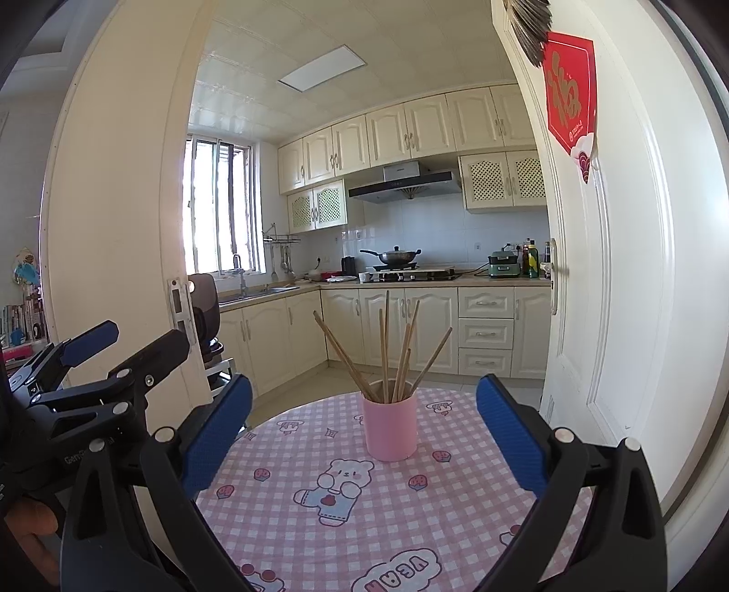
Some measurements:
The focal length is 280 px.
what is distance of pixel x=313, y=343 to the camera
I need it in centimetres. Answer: 239.7cm
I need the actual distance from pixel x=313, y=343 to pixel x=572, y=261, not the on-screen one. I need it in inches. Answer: 82.8in
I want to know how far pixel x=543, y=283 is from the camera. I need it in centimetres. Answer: 156.9cm
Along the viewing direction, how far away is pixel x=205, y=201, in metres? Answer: 2.107m
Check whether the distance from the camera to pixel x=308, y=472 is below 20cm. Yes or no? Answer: no
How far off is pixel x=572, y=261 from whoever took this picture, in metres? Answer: 0.623m
